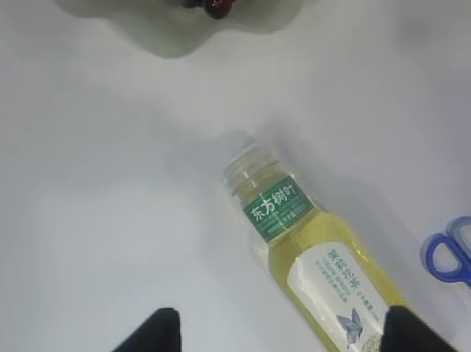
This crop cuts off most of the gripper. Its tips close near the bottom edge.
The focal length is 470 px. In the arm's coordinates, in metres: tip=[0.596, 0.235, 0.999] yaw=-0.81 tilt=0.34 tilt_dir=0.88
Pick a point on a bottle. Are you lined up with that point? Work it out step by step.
Bottle: at (315, 273)
Spot straight below the gripper: (289, 258)
Error right in the image ≈ 0.016 m
Error up in the image ≈ -0.009 m
Image right, in the arm's axes = (cos(yaw), sin(yaw)) = (cos(-0.81), sin(-0.81)) = (0.689, -0.724)
Image up, in the arm's axes = (-sin(yaw), cos(yaw)) = (0.724, 0.689)
Move = error right * image right + error up * image up = 0.016 * (0.689, -0.724) + (-0.009) * (0.724, 0.689) = (0.005, -0.018) m
Goal = tip + move = (0.596, 0.235) + (0.005, -0.018) = (0.601, 0.217) m
Length of the move = sqrt(0.005^2 + (-0.018)^2) = 0.019 m
Lined up (within 0.02 m)? 0.019 < 0.02, so yes
